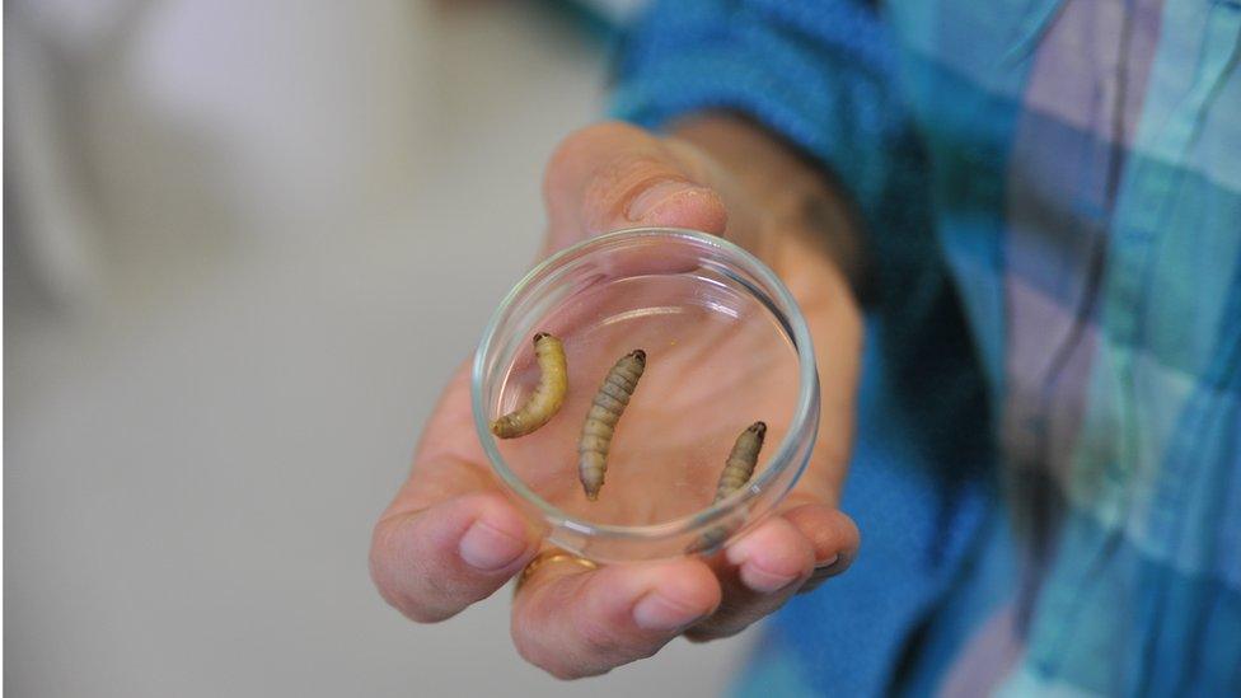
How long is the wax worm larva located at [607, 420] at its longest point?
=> Best guess, 0.025 m.
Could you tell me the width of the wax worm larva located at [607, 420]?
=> Probably around 0.005 m.
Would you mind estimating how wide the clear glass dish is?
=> I'd estimate 0.058 m.
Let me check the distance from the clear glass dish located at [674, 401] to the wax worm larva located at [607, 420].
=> About 0.018 m apart.
